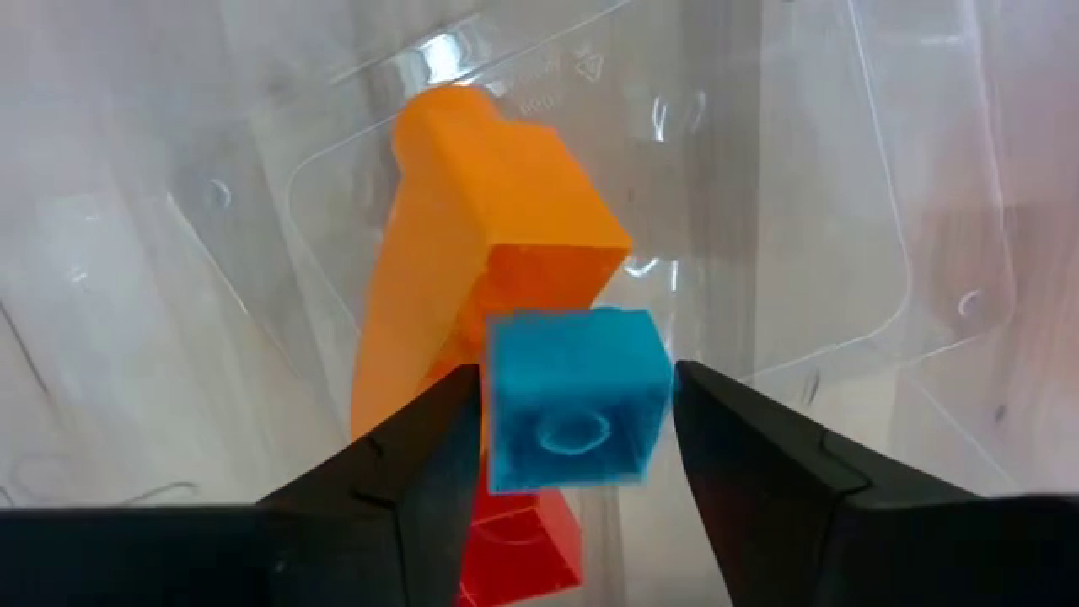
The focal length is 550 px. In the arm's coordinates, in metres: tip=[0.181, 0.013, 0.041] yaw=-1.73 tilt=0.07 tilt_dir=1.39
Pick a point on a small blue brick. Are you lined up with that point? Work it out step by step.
Small blue brick: at (577, 424)
Where the gripper would land: (591, 393)
Error right in the image ≈ -0.003 m
Error up in the image ≈ 0.004 m
Image right, in the arm's axes = (cos(yaw), sin(yaw)) = (cos(-1.73), sin(-1.73)) = (-0.159, -0.987)
Image up, in the arm's axes = (-sin(yaw), cos(yaw)) = (0.987, -0.159)
Move = error right × image right + error up × image up = -0.003 × (-0.159, -0.987) + 0.004 × (0.987, -0.159) = (0.004, 0.002) m
Goal = tip + move = (0.181, 0.013) + (0.004, 0.002) = (0.185, 0.015) m
Distance to move = √(0.004² + 0.002²) = 0.004 m
Lined up (within 0.02 m)? 0.004 < 0.02, so yes
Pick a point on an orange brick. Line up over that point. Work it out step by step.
Orange brick: at (491, 238)
Where the gripper would land: (591, 393)
Error right in the image ≈ -0.017 m
Error up in the image ≈ 0.033 m
Image right, in the arm's axes = (cos(yaw), sin(yaw)) = (cos(-1.73), sin(-1.73)) = (-0.159, -0.987)
Image up, in the arm's axes = (-sin(yaw), cos(yaw)) = (0.987, -0.159)
Move = error right × image right + error up × image up = -0.017 × (-0.159, -0.987) + 0.033 × (0.987, -0.159) = (0.035, 0.012) m
Goal = tip + move = (0.181, 0.013) + (0.035, 0.012) = (0.216, 0.025) m
Distance to move = √(0.035² + 0.012²) = 0.037 m
Lined up already (within 0.02 m)? 0.037 ≥ 0.02, so no
